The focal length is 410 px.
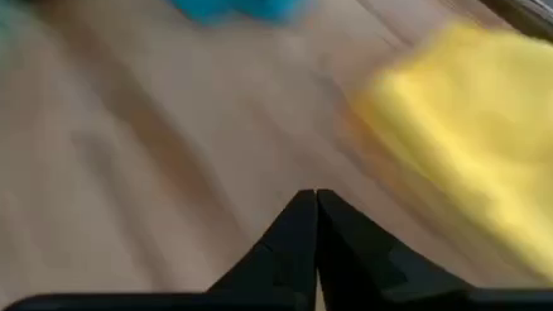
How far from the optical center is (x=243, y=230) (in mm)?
335

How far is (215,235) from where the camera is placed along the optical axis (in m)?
0.335

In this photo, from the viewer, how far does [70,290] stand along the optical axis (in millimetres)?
328

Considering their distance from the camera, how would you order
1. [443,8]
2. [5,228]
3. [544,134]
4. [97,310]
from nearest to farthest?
[97,310] → [544,134] → [5,228] → [443,8]

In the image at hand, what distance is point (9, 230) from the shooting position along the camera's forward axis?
35.0 cm

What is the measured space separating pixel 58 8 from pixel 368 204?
0.387 m

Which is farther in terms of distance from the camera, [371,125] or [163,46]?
[163,46]

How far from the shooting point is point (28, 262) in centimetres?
33.9

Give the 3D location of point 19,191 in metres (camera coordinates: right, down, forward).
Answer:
(-0.228, 0.032, 0.363)

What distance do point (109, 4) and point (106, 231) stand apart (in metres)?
0.249

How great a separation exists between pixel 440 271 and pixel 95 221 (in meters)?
0.336

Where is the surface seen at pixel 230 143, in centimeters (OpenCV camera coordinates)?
(-4.1, -1.1, 36.4)

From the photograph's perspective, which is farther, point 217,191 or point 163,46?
point 163,46

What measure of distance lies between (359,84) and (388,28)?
0.072m

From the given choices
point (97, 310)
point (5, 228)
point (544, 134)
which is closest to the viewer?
point (97, 310)

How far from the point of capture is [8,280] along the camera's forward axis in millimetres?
335

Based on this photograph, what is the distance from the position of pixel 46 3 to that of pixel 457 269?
487mm

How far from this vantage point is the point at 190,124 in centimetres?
37.4

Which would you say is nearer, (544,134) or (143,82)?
(544,134)

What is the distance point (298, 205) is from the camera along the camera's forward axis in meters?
0.094

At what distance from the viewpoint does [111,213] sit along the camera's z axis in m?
0.349

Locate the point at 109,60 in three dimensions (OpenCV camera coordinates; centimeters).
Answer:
(-16.9, -9.6, 40.8)

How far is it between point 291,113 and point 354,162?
0.072m
